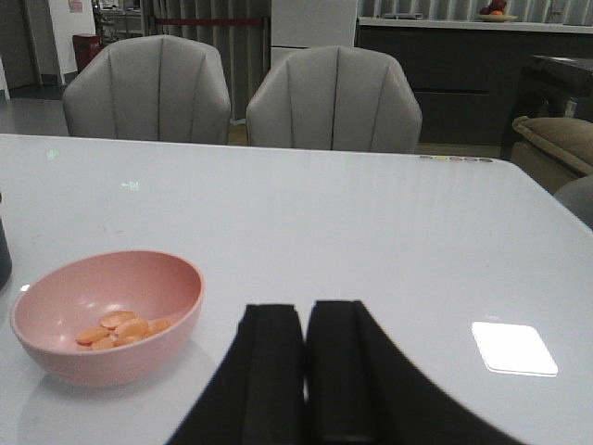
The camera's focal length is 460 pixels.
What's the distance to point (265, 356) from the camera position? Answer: Approx. 9.1cm
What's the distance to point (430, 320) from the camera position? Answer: Approx. 42.1cm
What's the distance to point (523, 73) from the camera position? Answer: Approx. 203.9cm
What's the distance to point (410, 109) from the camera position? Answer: Approx. 119.0cm
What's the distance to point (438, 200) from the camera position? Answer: Approx. 68.7cm
